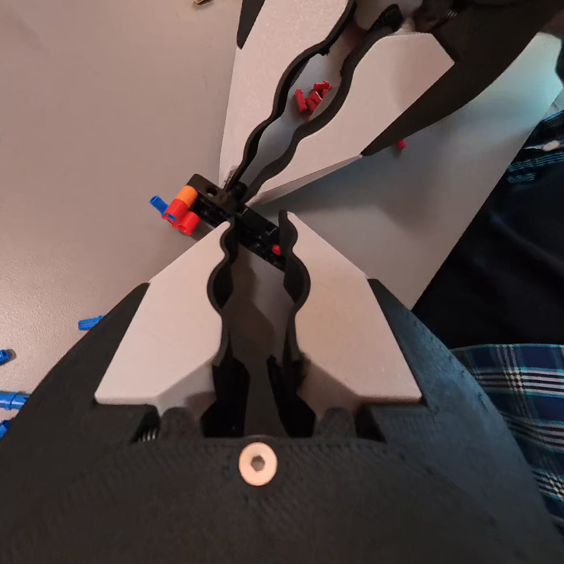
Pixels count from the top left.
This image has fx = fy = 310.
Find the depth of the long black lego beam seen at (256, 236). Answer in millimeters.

147 millimeters.

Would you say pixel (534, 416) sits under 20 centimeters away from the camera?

Yes.

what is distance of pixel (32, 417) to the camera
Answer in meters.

0.059 meters.

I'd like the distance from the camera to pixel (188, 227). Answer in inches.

5.2 inches.

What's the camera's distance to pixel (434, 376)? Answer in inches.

2.8 inches.

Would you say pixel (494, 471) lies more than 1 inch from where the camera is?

Yes.

